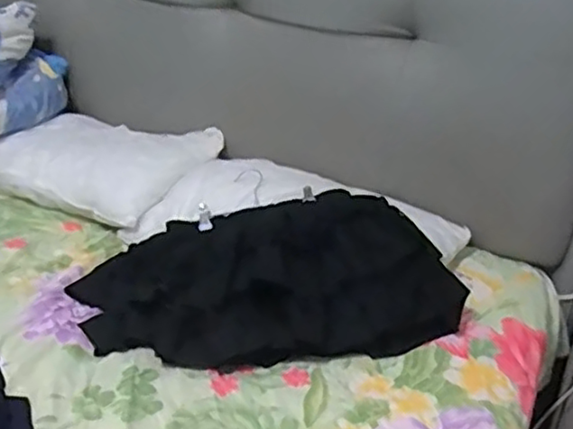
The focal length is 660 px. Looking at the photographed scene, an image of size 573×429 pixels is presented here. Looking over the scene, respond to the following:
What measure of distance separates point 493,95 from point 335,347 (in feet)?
1.66

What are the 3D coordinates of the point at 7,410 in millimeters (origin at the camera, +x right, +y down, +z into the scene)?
(-288, 203, 693)

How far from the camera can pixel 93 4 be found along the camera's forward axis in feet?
4.47

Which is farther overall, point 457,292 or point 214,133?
point 214,133

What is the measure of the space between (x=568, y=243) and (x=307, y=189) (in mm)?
456

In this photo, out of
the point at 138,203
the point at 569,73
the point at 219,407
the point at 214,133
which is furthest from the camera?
the point at 214,133

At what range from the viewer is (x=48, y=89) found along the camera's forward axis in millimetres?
1358

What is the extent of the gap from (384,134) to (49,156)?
2.040ft

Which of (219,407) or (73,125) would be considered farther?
(73,125)

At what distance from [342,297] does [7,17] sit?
85.9 cm

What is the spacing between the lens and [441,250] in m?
1.06

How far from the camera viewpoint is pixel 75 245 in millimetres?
1140

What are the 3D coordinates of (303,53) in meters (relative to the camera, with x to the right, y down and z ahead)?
(0.033, -0.308, 1.265)

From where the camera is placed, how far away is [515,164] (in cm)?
111.2

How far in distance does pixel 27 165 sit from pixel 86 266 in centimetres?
29.0

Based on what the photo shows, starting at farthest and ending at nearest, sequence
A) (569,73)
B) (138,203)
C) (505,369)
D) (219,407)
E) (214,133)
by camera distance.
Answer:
(214,133), (138,203), (569,73), (505,369), (219,407)

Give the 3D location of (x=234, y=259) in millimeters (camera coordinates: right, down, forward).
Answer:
(-76, 65, 963)

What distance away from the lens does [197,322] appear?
921 mm

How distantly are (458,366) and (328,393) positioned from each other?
191mm

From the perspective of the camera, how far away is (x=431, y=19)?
1103 millimetres

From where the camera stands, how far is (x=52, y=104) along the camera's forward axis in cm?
137.2

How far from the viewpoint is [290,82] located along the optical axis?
129.3 cm

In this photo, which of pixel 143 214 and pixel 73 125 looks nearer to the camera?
pixel 143 214
